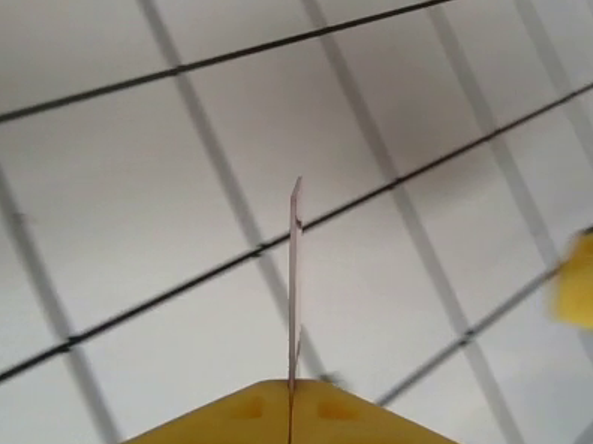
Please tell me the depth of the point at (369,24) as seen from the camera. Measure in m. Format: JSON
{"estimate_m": 0.367}
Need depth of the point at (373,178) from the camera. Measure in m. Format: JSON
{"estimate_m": 0.342}
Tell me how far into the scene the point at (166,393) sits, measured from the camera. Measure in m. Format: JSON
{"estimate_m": 0.260}
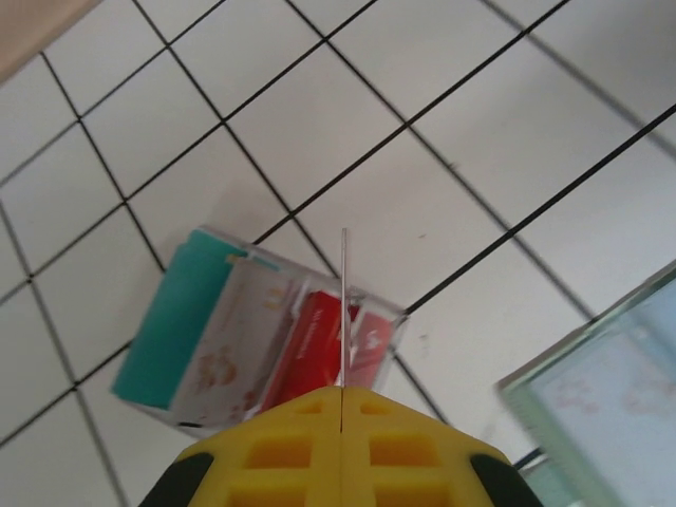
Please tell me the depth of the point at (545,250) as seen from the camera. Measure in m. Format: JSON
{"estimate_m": 0.242}
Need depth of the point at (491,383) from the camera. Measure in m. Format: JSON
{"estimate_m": 0.232}
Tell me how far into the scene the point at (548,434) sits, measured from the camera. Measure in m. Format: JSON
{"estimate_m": 0.216}
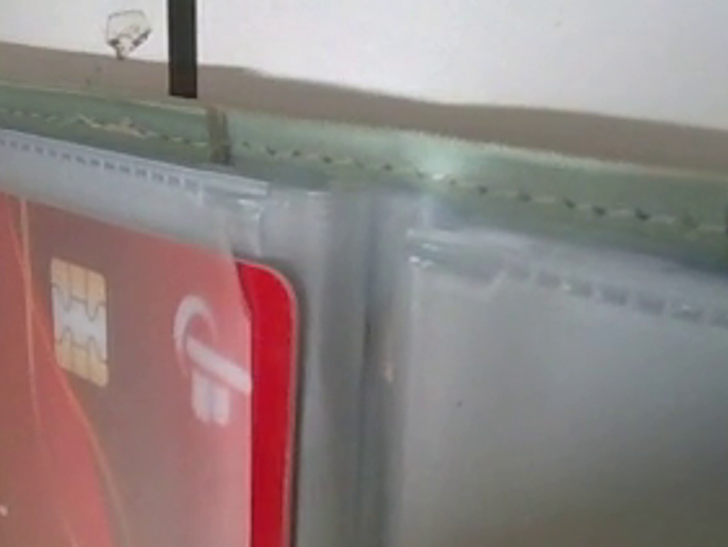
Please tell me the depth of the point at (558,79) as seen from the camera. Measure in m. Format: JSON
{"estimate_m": 0.072}
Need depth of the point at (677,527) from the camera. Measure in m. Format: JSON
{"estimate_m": 0.065}
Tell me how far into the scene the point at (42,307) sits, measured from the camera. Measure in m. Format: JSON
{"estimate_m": 0.099}
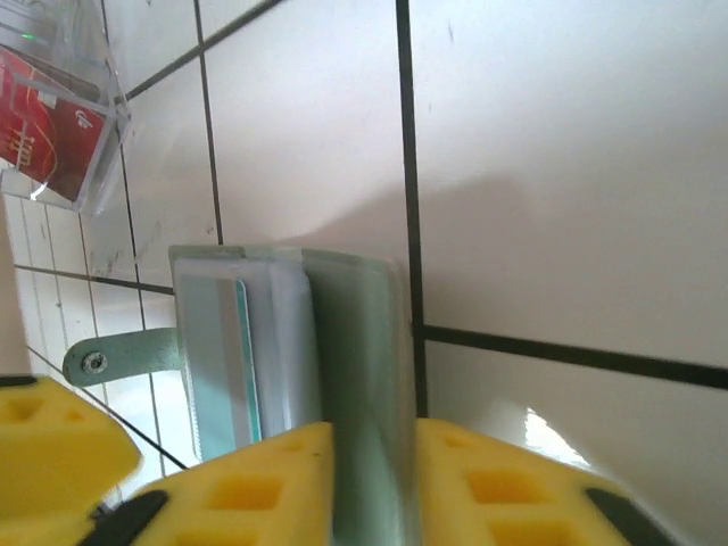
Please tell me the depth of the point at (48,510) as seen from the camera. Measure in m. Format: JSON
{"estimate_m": 0.116}
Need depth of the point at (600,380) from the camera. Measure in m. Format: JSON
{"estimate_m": 0.088}
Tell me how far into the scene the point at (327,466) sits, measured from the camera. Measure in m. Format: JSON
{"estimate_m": 0.084}
